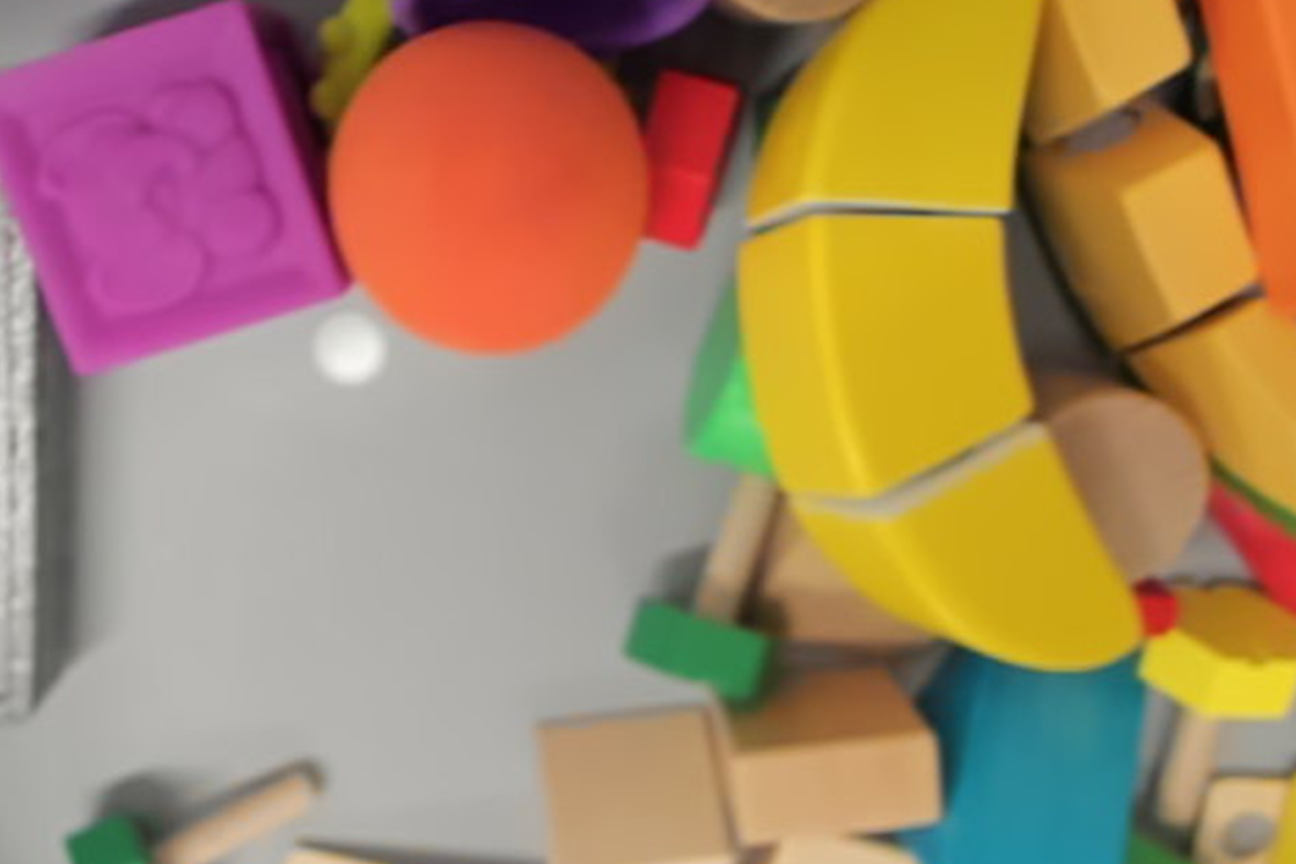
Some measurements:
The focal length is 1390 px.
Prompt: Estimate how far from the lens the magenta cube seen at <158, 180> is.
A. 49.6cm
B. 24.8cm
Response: B

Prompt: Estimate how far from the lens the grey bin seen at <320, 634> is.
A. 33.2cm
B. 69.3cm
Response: A

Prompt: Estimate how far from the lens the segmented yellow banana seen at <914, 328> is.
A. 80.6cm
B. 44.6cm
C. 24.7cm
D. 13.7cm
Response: C

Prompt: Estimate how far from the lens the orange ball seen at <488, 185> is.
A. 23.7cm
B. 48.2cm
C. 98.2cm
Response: A

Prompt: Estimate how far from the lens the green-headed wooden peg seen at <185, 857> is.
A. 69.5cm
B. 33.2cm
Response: B

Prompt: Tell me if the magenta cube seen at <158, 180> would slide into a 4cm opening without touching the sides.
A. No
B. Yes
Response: A

